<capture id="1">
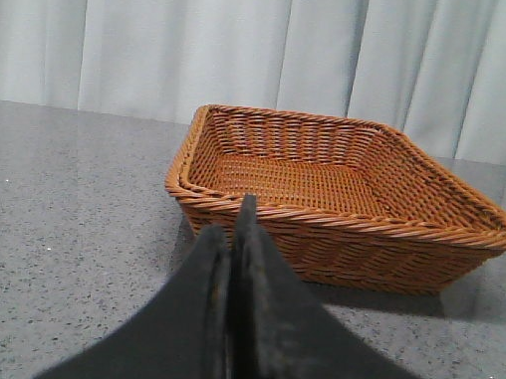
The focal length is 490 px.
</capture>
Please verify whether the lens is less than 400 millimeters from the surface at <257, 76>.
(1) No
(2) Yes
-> 1
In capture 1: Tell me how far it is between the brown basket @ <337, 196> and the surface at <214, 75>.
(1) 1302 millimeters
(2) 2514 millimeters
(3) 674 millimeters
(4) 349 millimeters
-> 4
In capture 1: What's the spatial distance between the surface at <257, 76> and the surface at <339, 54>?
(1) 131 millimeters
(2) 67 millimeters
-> 1
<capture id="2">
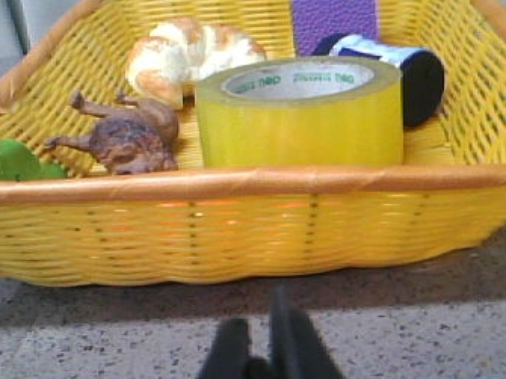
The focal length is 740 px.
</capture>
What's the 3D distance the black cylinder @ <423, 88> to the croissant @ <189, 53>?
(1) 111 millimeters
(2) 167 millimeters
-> 2
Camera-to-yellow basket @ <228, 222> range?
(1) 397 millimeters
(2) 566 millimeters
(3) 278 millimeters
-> 3
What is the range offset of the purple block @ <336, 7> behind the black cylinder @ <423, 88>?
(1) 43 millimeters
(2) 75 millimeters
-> 2
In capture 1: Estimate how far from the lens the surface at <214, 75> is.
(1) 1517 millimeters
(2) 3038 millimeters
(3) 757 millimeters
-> 3
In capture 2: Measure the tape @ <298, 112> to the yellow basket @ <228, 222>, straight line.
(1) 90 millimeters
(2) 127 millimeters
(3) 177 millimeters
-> 1
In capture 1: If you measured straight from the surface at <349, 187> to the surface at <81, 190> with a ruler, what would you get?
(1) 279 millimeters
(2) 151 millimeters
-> 1
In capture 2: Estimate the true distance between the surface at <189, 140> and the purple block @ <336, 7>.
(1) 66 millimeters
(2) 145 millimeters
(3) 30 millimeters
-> 2
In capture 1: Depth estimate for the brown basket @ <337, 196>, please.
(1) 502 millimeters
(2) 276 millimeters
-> 1
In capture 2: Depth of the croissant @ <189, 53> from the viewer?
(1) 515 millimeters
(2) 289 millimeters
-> 1
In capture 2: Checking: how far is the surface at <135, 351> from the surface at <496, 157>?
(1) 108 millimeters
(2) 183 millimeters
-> 2
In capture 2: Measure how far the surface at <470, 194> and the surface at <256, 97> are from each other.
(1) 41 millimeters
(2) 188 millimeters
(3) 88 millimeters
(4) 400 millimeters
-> 2
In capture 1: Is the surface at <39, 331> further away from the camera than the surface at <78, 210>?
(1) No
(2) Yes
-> 1
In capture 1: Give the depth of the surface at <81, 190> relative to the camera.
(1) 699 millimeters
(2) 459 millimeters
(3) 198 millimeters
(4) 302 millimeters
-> 2
